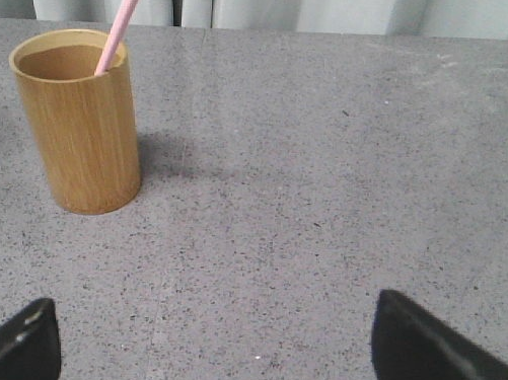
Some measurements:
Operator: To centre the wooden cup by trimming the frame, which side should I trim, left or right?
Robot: Right
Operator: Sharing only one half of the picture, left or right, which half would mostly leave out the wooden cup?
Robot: Right
